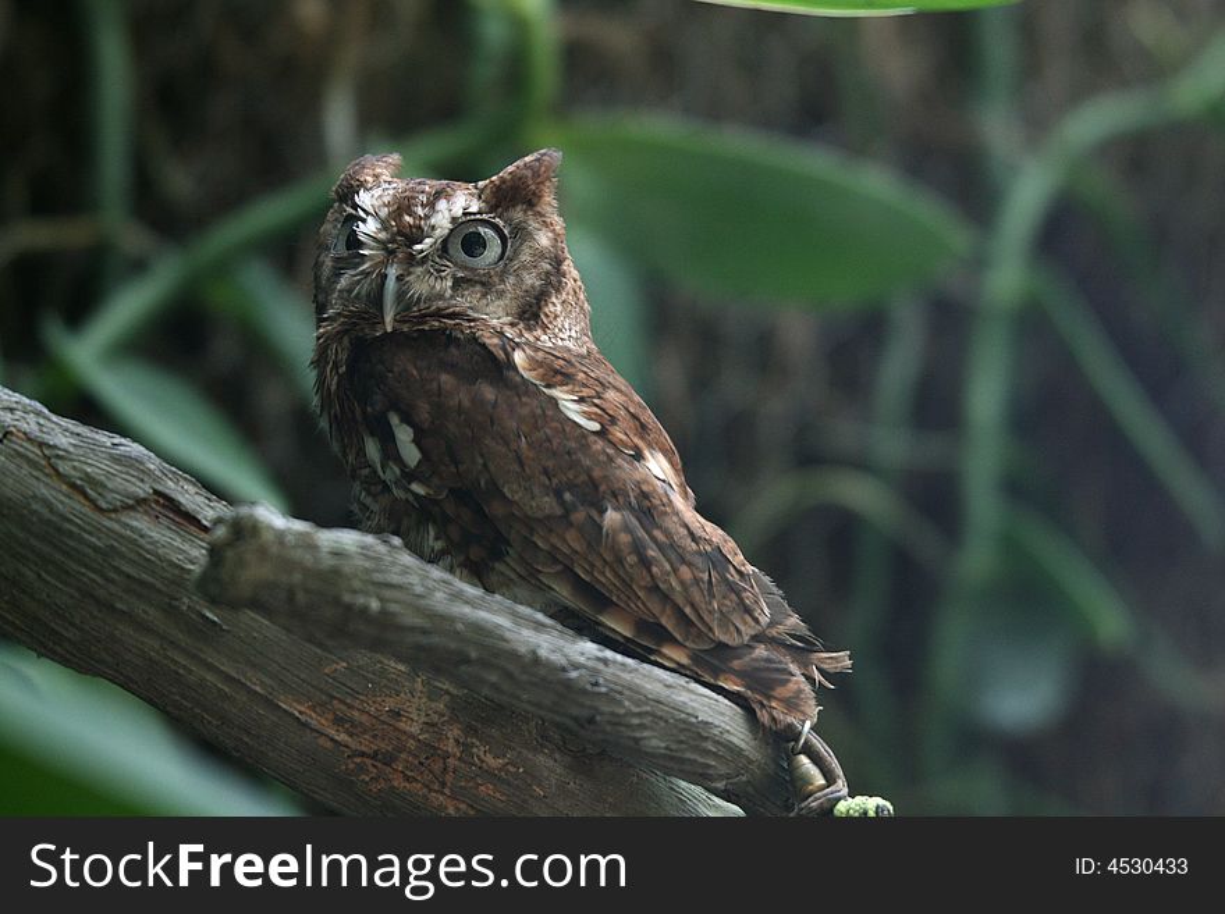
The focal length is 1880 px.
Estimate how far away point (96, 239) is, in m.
0.889
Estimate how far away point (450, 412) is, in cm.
43.7
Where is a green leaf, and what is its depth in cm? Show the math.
Position in the image: (753, 212)
Edge pixels: (565, 170), (962, 253)
Size in the image = sqrt((962 - 565)^2 + (253 - 170)^2) = 406 px
Actual size ≈ 14.0 cm
Depth = focal length * actual size / size in the image = 1880 * 14.0 / 406 = 64.8 cm
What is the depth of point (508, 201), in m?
0.415
